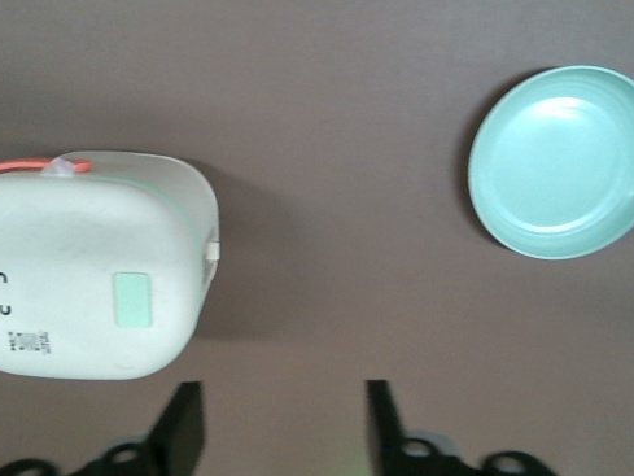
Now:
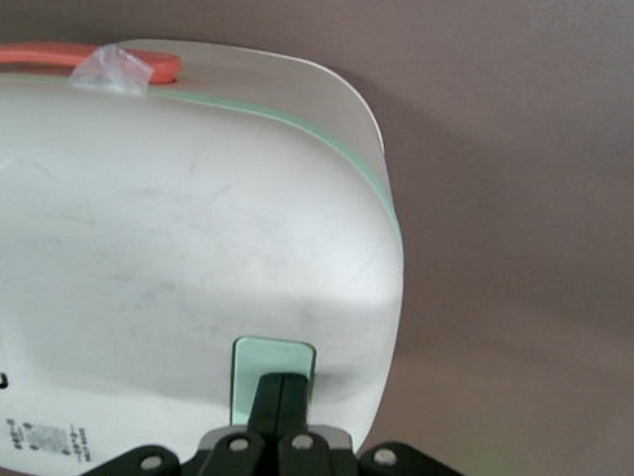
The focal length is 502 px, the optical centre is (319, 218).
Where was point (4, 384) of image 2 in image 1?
[8, 312]
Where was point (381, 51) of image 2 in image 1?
[214, 148]
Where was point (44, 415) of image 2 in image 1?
[27, 327]
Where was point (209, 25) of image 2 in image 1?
[116, 141]
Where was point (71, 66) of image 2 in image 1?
[41, 167]
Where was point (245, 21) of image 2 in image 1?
[137, 137]
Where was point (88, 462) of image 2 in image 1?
[48, 354]
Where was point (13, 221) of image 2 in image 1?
[18, 228]
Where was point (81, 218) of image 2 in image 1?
[46, 225]
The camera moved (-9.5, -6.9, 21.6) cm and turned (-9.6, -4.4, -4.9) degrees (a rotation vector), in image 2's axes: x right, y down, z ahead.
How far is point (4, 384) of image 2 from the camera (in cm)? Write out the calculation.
Match in image 1: (8, 312)
Lens distortion: small
With the camera's turn undone = (8, 312) rotated by (9.6, 4.4, 4.9) degrees = (60, 201)
Disparity in y = 201 - 384 = -183 px
Pixels from centre = 201 - 218 = -17 px
Depth = (focal length * move down - pixels from centre * move ahead) / disparity = (502 * (-6.9) - (-17) * 21.6) / (-183) = (-3463.8 - (-367.2)) / (-183) = -3096.6 / (-183) = 16.9 cm
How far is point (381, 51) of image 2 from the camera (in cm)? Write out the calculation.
Match in image 1: (214, 148)
Lens distortion: small
With the camera's turn undone = (214, 148) rotated by (9.6, 4.4, 4.9) degrees = (261, 53)
Disparity in x = 261 - 381 = -120 px
Pixels from centre = 261 - 319 = -58 px
Depth = (focal length * move right - pixels from centre * move ahead) / disparity = (502 * (-9.5) - (-58) * 21.6) / (-120) = (-4769 - (-1252.8)) / (-120) = -3516.2 / (-120) = 29.3 cm
